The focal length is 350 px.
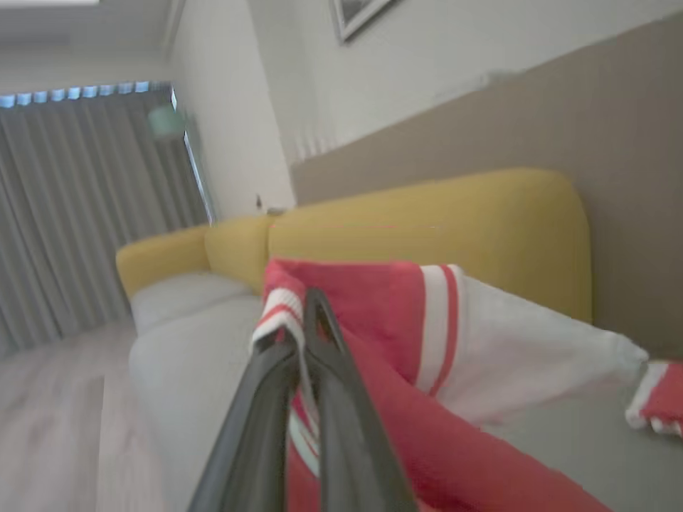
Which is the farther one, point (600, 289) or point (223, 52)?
point (223, 52)

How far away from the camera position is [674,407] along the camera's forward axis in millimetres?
405

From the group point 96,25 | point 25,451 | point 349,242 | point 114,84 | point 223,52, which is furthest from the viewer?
point 114,84

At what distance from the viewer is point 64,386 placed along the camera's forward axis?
1725mm

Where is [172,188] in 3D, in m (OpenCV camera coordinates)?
(-1.652, -0.665, 3.265)

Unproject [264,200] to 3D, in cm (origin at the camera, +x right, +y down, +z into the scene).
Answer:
(-49.6, -35.5, 221.3)

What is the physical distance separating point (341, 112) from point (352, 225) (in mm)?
1016

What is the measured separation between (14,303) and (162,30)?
261.5 cm

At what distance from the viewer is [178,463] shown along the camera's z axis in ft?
1.91

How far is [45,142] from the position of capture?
8.715ft

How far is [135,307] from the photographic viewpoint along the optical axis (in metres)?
1.91

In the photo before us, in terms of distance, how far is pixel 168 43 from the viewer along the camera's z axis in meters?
2.85

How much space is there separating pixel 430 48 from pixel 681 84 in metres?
0.85

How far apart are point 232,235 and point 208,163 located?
4.345ft

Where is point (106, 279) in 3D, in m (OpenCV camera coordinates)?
(-2.154, 0.215, 2.939)

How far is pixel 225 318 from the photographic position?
3.901ft

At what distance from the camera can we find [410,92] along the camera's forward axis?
145.0 cm

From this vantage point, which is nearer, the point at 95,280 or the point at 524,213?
the point at 524,213

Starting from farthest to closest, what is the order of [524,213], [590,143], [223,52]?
[223,52] → [590,143] → [524,213]

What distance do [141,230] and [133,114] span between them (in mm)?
1086

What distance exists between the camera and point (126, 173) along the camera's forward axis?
303.1 centimetres

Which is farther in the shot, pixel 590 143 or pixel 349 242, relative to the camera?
pixel 349 242

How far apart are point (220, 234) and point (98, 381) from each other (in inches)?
43.21
